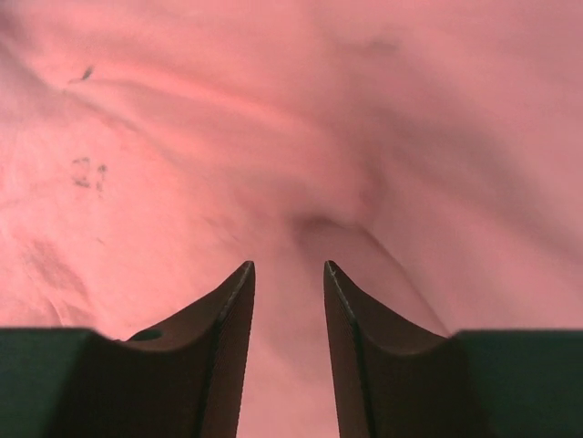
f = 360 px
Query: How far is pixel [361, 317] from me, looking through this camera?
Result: That's 3.4 inches.
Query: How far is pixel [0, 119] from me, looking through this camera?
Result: That's 9.4 inches.
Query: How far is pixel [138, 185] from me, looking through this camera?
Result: That's 8.2 inches.
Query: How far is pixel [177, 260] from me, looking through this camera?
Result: That's 8.3 inches.
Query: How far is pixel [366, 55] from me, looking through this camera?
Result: That's 6.2 inches.
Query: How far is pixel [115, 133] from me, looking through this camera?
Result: That's 8.2 inches.
